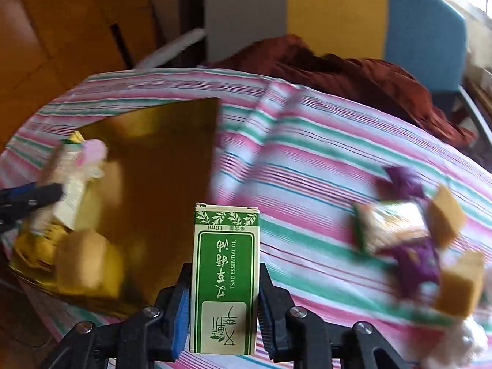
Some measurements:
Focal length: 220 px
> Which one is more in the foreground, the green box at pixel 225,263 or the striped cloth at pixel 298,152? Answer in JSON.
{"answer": "green box"}
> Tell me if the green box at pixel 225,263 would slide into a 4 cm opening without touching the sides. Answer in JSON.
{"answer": true}
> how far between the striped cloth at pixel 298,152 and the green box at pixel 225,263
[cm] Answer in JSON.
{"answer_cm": 22.8}
